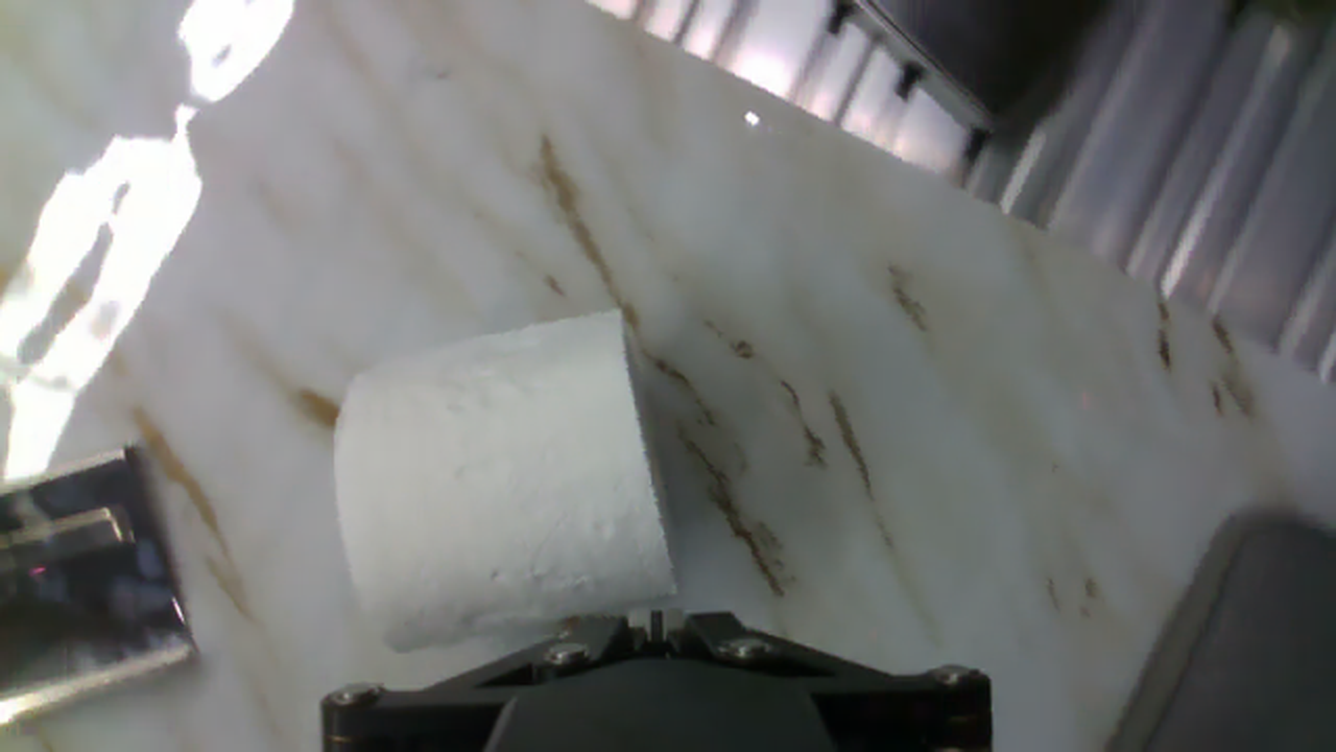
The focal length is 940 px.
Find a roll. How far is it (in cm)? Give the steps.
Position in the image: (504, 525)
Opposite edges: (340, 513), (647, 455)
Size in the image = √((647 - 340)² + (513 - 455)²) = 312 px
Real size ≈ 10.5 cm
Depth = focal length · real size / size in the image = 940 · 10.5 / 312 = 31.6 cm
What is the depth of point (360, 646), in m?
0.418
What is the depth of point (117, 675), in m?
0.414
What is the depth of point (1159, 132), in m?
0.423
